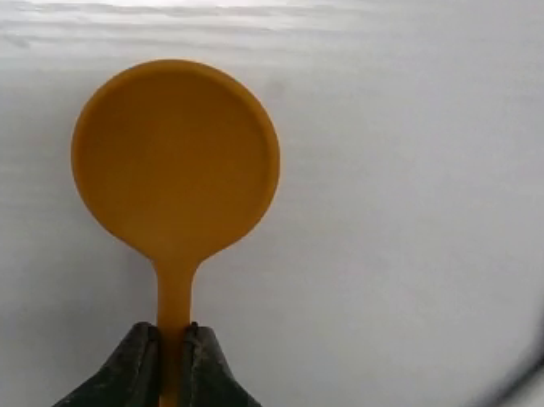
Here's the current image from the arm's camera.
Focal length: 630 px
Comparing the orange spoon at 174,158 and the spot at pixel 242,0, the more distant object is the spot at pixel 242,0.
As the crow flies, the orange spoon at 174,158 to the spot at pixel 541,264 is 12 cm.
In the real scene, the spot at pixel 100,280 and the spot at pixel 230,208 are separated by 5 cm, point to point.
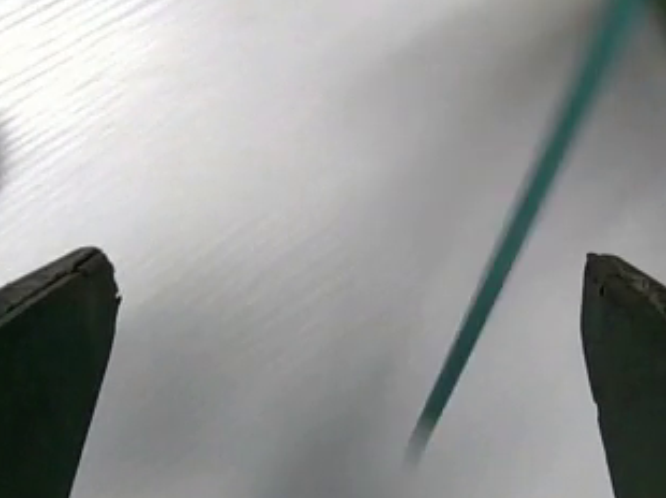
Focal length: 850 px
Comparing the spot at pixel 35,16 and the spot at pixel 417,353, the more distant object is the spot at pixel 417,353.
As the crow flies, the spot at pixel 626,39 to the spot at pixel 35,16 is 22 cm.
In the real scene, the spot at pixel 563,5 and the spot at pixel 76,496 are separated by 25 cm, point to point.
